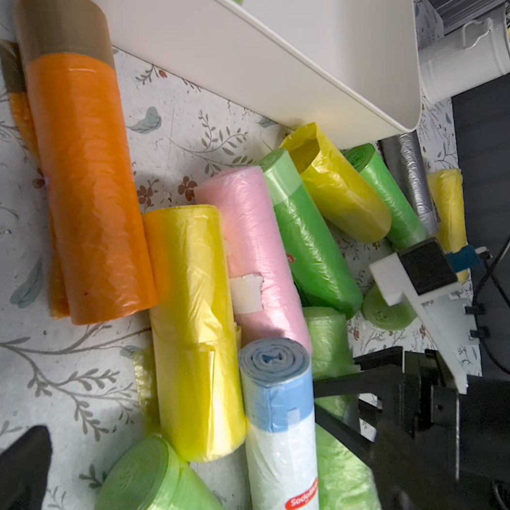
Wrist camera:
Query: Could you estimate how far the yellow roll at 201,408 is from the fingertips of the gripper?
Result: approx 8.0 centimeters
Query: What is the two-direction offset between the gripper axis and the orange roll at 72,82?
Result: left: 6.3 centimeters / up: 8.7 centimeters
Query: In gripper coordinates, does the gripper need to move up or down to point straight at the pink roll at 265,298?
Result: down
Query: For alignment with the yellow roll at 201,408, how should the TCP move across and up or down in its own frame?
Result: left: 0.4 centimeters / down: 5.7 centimeters
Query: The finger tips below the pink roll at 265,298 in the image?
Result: yes
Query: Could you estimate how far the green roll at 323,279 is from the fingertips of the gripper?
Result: approx 19.5 centimeters
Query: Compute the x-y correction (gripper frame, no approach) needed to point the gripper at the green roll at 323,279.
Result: right: 9.3 centimeters / down: 4.7 centimeters
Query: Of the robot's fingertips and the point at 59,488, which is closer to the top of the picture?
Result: the robot's fingertips
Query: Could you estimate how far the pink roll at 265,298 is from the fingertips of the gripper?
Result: approx 12.2 centimeters
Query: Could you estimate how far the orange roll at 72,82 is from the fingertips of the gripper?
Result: approx 15.0 centimeters
